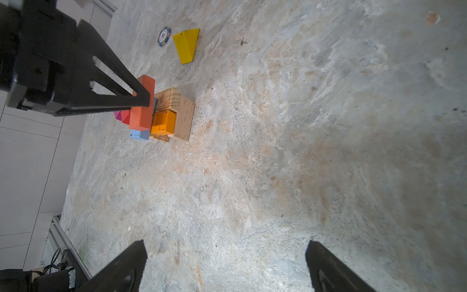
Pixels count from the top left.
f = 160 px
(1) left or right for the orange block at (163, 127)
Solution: Looks like left.
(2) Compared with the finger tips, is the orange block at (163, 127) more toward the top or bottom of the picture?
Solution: The orange block at (163, 127) is closer to the top edge than the finger tips.
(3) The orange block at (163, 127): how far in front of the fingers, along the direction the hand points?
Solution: About 0.157m, forward only.
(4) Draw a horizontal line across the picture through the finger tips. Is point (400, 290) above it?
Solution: No.
